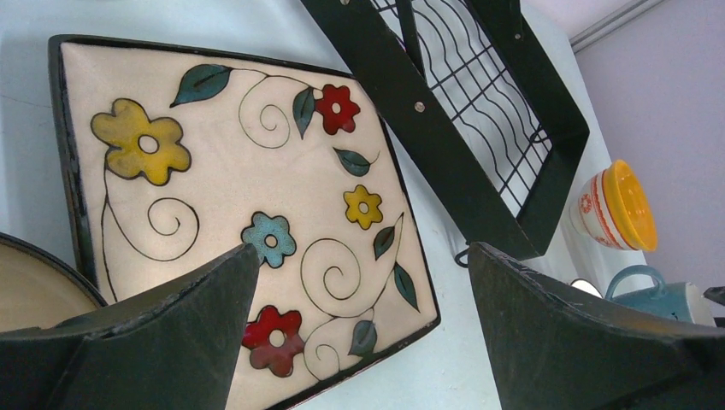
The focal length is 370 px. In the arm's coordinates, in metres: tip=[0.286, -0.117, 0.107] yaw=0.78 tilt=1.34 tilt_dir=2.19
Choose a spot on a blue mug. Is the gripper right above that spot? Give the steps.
Blue mug: pixel (673, 301)
Where the gripper would land: (270, 285)
Offset right in the image ≈ 0.424 m
Offset up in the image ≈ 0.019 m (measured in the arm's xy plane; from this camera angle, the point appears below the landing spot)
Image right, in the arm's axes = (cos(yaw), sin(yaw)) = (cos(0.78), sin(0.78)) = (0.711, 0.703)
Image up, in the arm's axes = (-sin(yaw), cos(yaw)) = (-0.703, 0.711)
Move = offset right × image right + offset up × image up = 0.424 × (0.711, 0.703) + 0.019 × (-0.703, 0.711) = (0.288, 0.312) m
New position = tip + move = (0.286, -0.117) + (0.288, 0.312) = (0.574, 0.195) m
Length of the move = √(0.288² + 0.312²) = 0.425 m
Lined up (within 0.02 m)? 0.425 ≥ 0.02, so no
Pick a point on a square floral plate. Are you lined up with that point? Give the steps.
Square floral plate: pixel (227, 149)
Where the gripper would land: (270, 285)
Offset right in the image ≈ -0.038 m
Offset up in the image ≈ 0.080 m
Image right, in the arm's axes = (cos(yaw), sin(yaw)) = (cos(0.78), sin(0.78)) = (0.711, 0.703)
Image up, in the arm's axes = (-sin(yaw), cos(yaw)) = (-0.703, 0.711)
Move = offset right × image right + offset up × image up = -0.038 × (0.711, 0.703) + 0.080 × (-0.703, 0.711) = (-0.083, 0.030) m
New position = tip + move = (0.286, -0.117) + (-0.083, 0.030) = (0.203, -0.087) m
Length of the move = √((-0.083)² + 0.030²) = 0.088 m
Lined up (within 0.02 m)? 0.088 ≥ 0.02, so no
